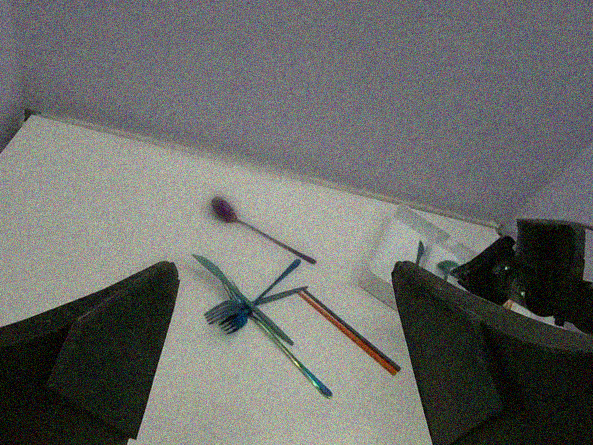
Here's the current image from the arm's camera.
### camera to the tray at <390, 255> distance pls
733 millimeters.

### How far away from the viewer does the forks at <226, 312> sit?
498 millimeters.

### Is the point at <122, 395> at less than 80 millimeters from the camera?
No.

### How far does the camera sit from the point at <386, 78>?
711 millimeters.

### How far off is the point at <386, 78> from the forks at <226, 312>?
525 millimeters.

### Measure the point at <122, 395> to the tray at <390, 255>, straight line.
670 millimeters.

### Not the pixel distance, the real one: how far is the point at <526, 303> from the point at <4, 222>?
687 millimeters.

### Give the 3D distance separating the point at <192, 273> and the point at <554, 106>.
831 millimeters.

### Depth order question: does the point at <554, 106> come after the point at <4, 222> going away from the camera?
Yes.

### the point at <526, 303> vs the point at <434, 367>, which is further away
The point at <526, 303>.

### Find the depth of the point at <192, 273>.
533 millimeters.

